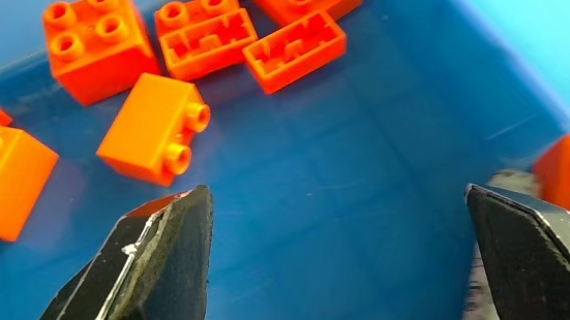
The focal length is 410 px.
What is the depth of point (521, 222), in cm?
7.6
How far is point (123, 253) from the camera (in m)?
0.066
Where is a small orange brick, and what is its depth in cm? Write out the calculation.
Position in the image: (146, 141)
Edge pixels: (120, 110), (188, 145)
Size in the image = √((188 − 120)² + (145 − 110)²) = 76 px
Physical size ≈ 2.4 cm
Depth = focal length × physical size / size in the image = 410 × 2.4 / 76 = 12.9 cm
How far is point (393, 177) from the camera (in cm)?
13.0
